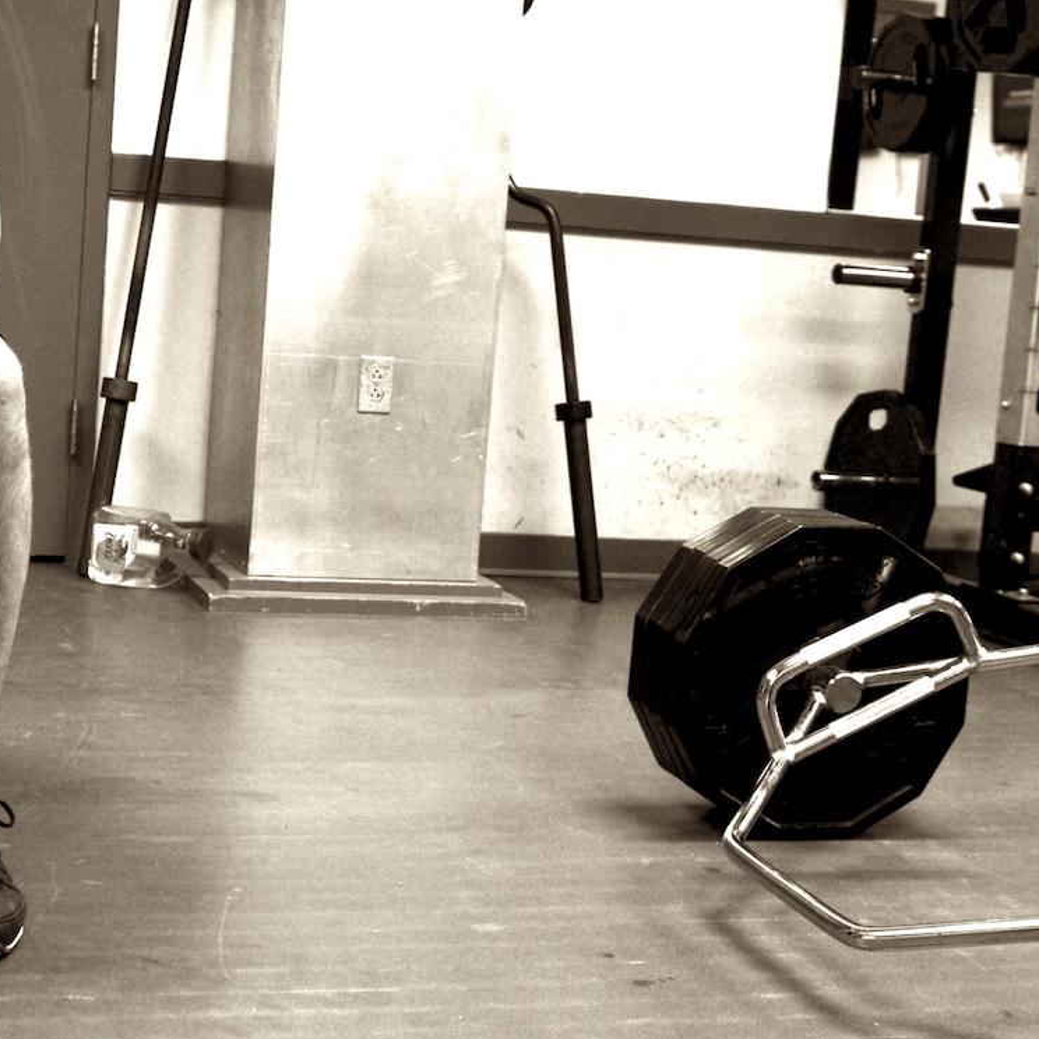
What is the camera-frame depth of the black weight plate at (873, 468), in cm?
416.8
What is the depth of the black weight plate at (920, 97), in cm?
408.2
